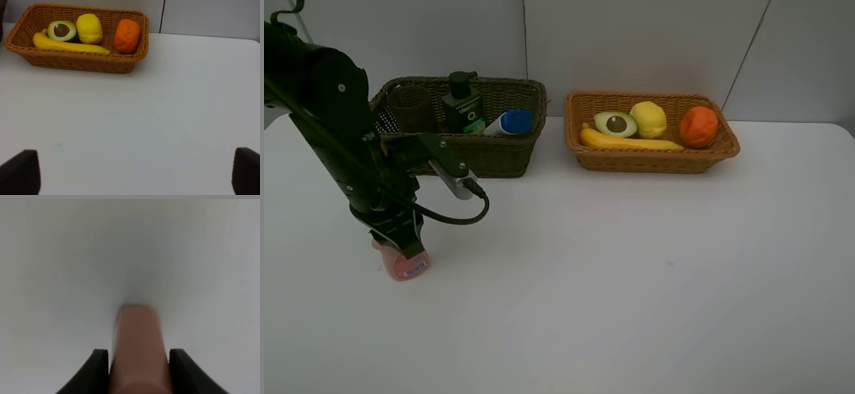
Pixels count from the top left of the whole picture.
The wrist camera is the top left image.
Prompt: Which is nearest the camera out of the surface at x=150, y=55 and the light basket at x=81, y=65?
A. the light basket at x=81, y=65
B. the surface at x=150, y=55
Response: A

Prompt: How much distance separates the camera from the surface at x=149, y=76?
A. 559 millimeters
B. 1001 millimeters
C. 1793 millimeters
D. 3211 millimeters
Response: A

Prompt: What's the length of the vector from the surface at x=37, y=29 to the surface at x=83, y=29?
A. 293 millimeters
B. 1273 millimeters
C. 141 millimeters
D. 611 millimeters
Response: C

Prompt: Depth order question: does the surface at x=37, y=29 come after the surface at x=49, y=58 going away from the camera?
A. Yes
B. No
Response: A

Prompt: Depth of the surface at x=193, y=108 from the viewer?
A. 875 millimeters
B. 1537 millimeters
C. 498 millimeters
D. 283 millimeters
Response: C

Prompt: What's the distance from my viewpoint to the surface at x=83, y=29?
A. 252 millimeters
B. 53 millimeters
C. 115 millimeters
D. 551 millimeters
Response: D

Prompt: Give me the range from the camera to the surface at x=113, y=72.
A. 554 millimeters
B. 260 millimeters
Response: A

